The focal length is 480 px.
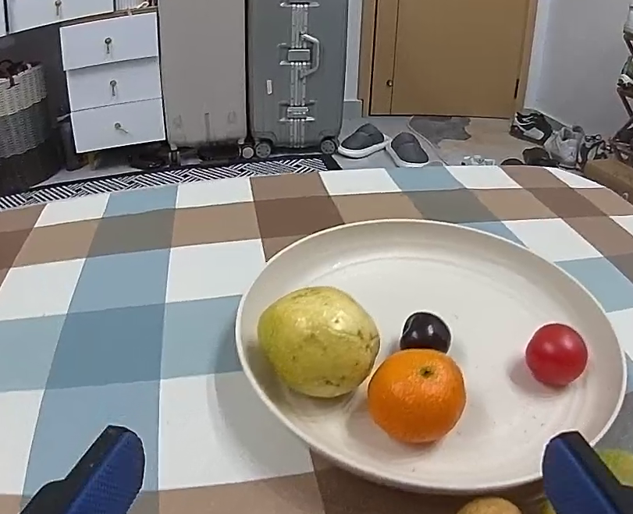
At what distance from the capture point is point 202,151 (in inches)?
66.87

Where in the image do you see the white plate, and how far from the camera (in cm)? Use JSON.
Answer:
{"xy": [435, 257], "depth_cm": 31.0}

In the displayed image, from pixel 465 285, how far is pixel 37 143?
68.02 inches

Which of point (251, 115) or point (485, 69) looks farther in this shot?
point (485, 69)

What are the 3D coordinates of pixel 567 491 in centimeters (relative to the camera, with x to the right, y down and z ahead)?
(5.5, 5.1, 8.6)

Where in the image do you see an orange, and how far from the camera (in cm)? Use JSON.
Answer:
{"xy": [417, 395], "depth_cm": 17.7}

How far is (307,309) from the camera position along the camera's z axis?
0.20 metres

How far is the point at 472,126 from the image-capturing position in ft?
7.25

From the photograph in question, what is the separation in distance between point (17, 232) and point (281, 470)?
319 millimetres

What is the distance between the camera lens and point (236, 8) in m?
1.45

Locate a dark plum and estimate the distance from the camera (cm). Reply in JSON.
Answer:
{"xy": [424, 331], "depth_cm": 22.4}

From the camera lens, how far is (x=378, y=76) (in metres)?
2.17

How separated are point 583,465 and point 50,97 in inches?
77.00

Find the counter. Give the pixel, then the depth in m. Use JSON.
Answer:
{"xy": [83, 303], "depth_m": 0.278}

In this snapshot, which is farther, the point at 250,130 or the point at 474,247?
the point at 250,130

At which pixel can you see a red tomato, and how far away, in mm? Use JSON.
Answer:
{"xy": [556, 354], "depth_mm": 208}

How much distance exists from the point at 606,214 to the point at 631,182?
1.18m

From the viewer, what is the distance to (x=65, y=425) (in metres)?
0.20

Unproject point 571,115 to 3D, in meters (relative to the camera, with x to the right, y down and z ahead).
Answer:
(1.244, -0.721, 2.061)

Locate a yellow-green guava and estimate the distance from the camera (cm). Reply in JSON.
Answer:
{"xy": [319, 341], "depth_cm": 19.0}

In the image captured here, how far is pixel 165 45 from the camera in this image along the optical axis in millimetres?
1462

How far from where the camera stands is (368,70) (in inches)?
84.66

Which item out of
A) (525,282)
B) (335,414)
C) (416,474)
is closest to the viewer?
(416,474)
